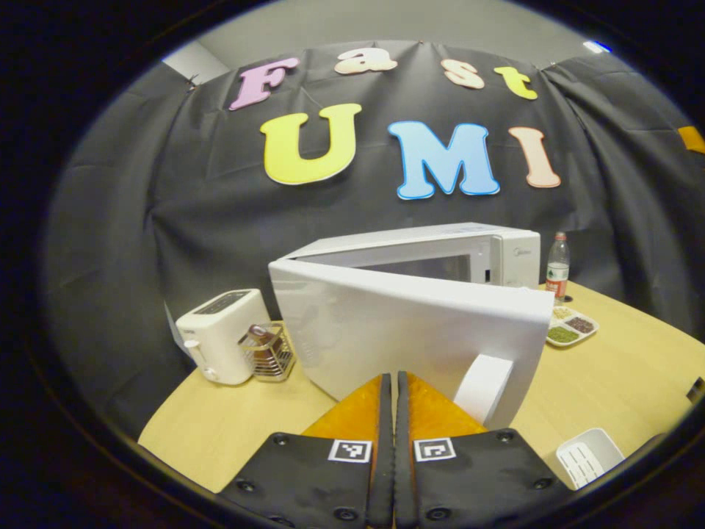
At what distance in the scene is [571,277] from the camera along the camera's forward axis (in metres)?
0.637

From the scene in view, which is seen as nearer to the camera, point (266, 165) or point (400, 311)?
point (400, 311)

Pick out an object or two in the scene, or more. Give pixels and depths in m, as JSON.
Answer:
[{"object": "microwave oven", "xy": [477, 257], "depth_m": 0.329}, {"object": "white handle", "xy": [483, 387], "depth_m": 0.091}, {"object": "toaster", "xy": [222, 334], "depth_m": 0.395}]

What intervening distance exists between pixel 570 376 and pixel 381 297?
0.413 metres

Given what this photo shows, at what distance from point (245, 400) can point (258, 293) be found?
30.2cm

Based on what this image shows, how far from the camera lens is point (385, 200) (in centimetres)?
69.4

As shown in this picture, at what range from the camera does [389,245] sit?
13.31 inches

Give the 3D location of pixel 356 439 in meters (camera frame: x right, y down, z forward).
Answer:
(-0.002, 0.082, 0.072)

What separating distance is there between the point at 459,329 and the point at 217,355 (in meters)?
0.464

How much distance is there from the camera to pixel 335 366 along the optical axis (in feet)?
0.860

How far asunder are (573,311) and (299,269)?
2.180 ft

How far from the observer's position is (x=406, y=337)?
0.504 feet

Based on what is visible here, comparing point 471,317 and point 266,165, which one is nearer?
point 471,317

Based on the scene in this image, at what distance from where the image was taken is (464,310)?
0.116m

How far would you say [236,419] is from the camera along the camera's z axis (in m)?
0.301

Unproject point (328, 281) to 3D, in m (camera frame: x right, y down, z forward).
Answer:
(-0.022, 0.018, 0.213)

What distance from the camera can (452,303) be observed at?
0.122m

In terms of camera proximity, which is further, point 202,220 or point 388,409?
point 202,220
